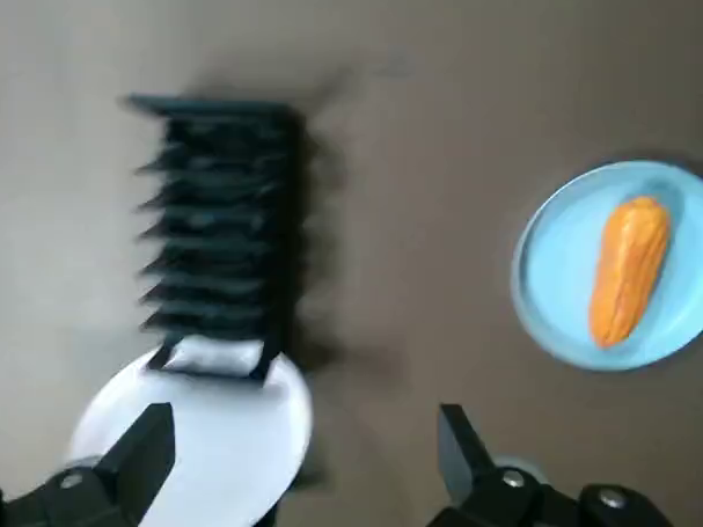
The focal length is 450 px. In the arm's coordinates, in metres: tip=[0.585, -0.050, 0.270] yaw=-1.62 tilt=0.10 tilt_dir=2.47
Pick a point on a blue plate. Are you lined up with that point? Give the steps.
Blue plate: at (557, 251)
Spot straight below the gripper: (343, 252)
Offset right in the picture ≈ 0.194 m
Offset up in the picture ≈ 0.001 m
Picture right, in the arm's axes = (cos(yaw), sin(yaw)) = (cos(-1.62), sin(-1.62)) = (-0.049, -0.999)
Picture up, in the arm's axes = (-sin(yaw), cos(yaw)) = (0.999, -0.049)
Move = offset right · picture right + offset up · picture up = 0.194 · (-0.049, -0.999) + 0.001 · (0.999, -0.049) = (-0.009, -0.194) m
New position = tip + move = (0.585, -0.050) + (-0.009, -0.194) = (0.576, -0.244) m
Distance to move = √((-0.009)² + (-0.194)²) = 0.194 m
Lined up (within 0.02 m)? 0.194 ≥ 0.02, so no
